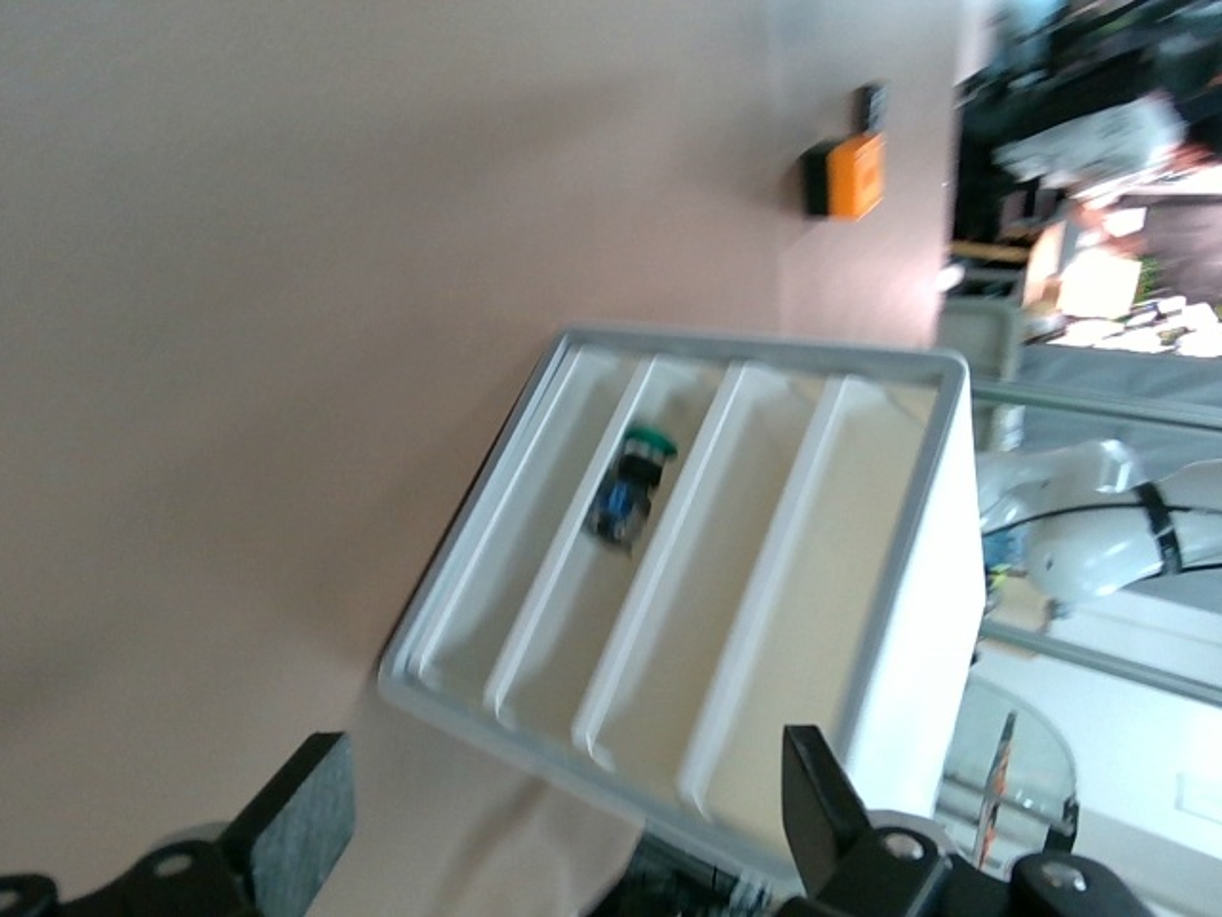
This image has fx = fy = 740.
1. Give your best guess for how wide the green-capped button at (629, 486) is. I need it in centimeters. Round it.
approximately 3 centimeters
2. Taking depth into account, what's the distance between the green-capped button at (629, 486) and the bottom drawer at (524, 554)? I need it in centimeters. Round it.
approximately 8 centimeters
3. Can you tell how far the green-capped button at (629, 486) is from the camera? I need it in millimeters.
approximately 473 millimeters
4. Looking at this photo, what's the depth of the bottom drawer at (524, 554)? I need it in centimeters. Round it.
approximately 48 centimeters
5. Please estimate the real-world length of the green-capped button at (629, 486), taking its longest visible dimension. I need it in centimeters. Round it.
approximately 8 centimeters
